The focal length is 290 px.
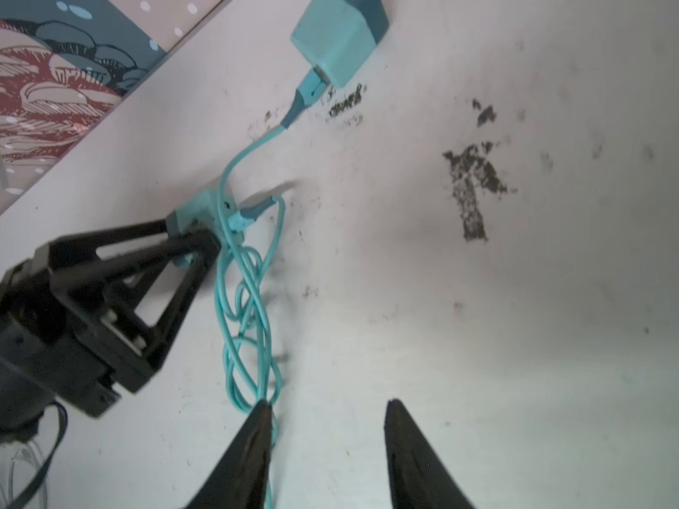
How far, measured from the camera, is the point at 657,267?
0.116 m

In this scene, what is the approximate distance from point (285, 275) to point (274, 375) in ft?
0.197

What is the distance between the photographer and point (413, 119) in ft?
0.530

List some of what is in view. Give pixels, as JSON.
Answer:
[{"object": "cable", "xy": [248, 317]}]

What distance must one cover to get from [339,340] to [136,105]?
0.994ft

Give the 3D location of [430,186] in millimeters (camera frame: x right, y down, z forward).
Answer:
(48, -34, 154)

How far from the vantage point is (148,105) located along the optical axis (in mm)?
274

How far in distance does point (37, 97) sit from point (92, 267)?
0.343 meters

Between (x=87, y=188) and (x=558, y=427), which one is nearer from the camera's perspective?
(x=558, y=427)

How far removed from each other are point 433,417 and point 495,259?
3.08 inches

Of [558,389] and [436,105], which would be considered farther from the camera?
[436,105]

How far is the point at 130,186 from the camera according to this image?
0.273m

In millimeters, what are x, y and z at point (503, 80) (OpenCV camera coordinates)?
(81, -82, 144)

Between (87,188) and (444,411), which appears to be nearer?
(444,411)

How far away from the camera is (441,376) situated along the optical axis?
0.144m

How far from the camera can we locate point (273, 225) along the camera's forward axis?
0.195 metres

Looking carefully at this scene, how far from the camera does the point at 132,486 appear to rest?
230mm

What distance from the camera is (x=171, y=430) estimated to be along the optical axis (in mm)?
218
